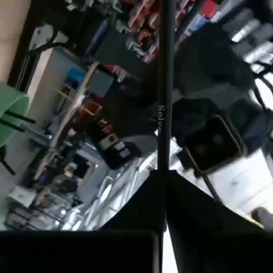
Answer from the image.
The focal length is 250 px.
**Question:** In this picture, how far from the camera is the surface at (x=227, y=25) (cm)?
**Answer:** 18.1 cm

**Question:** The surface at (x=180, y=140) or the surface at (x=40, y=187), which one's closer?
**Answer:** The surface at (x=180, y=140)

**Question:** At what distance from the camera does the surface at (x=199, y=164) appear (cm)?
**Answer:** 23.2 cm

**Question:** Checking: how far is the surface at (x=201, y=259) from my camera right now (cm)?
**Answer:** 5.9 cm

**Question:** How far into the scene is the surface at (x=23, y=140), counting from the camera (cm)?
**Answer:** 345.3 cm

